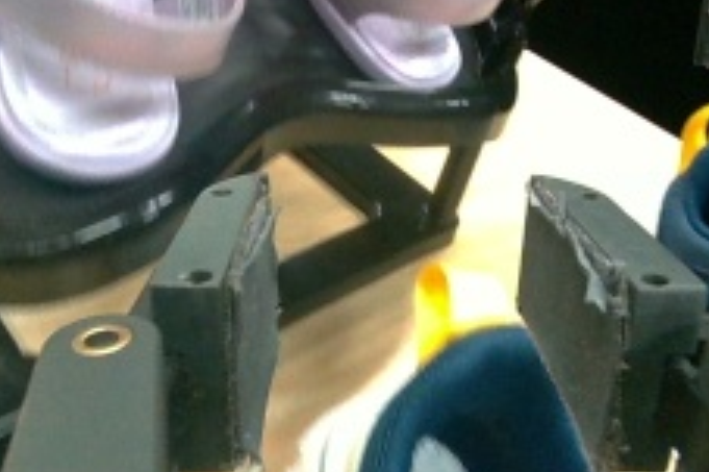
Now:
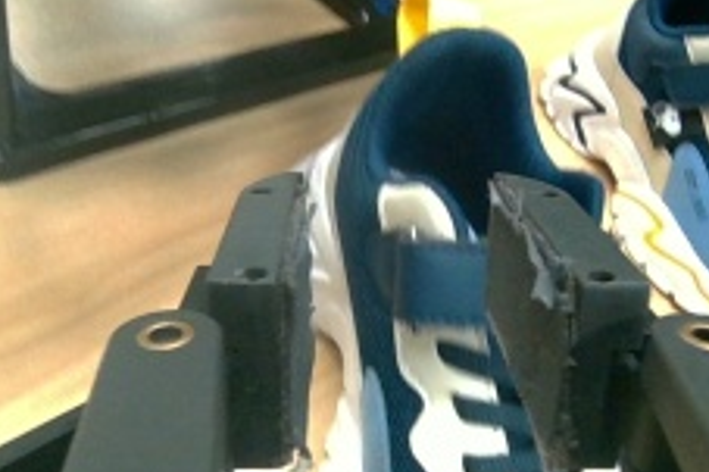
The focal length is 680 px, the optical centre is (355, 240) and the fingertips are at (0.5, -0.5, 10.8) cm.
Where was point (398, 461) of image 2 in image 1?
out of view
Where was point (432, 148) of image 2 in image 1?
[463, 435]
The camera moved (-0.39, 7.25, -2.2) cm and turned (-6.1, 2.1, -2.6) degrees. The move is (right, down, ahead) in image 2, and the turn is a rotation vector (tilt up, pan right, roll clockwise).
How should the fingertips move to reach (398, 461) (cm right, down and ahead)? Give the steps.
Same point in image 1: out of view, so can't triangulate
Depth by eye ≈ 16.9 cm
Right of the camera = (x − centre x) × depth ÷ focal length = (398 − 355) × 16.9 ÷ 680 = 1.1 cm
Down from the camera = (y − centre y) × depth ÷ focal length = (461 − 240) × 16.9 ÷ 680 = 5.5 cm
From the fingertips = (right, down, depth) − fingertips = (1.1, 5.5, 16.9) − (0.5, -0.5, 10.8) = (0.6, 6.0, 6.1) cm
If I closed now, would that point be between the fingertips? no
